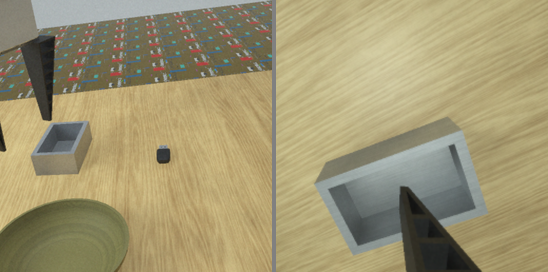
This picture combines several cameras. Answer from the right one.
Query: distance from fingertips to the tray?
A: 7 cm B: 2 cm C: 3 cm D: 5 cm
Result: A
